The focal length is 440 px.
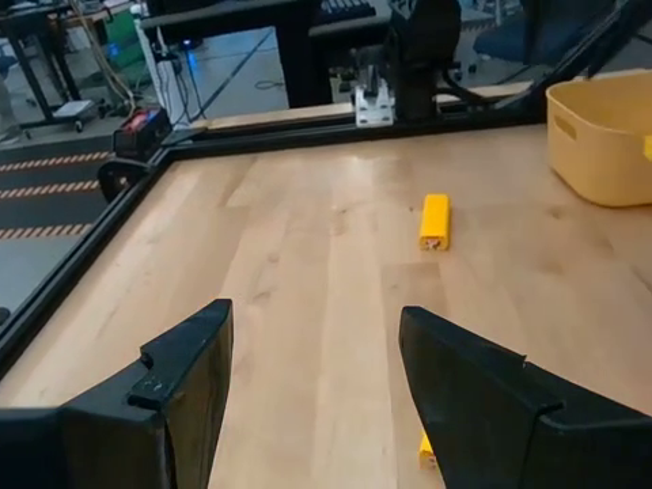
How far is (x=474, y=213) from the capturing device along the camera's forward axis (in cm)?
44.1

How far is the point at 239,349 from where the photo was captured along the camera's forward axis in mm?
325

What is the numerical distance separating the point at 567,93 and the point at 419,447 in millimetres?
409

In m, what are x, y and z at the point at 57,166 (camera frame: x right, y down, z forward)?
(-1.954, -0.570, 3.036)

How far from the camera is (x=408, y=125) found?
0.61 meters

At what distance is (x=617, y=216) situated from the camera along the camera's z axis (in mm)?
410

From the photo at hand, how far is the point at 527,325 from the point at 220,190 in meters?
0.38

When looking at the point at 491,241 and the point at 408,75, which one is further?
the point at 408,75

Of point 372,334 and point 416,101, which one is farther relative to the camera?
point 416,101

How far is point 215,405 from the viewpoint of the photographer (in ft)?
0.28

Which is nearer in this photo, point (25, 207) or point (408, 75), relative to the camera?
point (408, 75)

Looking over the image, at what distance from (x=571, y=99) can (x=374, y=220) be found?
0.25 m

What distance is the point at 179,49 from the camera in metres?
1.19

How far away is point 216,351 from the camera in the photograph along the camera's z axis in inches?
3.29

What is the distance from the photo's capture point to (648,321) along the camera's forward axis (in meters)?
0.31

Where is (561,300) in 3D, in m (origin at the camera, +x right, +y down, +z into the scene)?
(0.170, 0.041, 0.334)

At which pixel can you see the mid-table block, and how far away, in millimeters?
[433, 222], 414 millimeters

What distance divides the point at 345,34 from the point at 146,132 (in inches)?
65.28
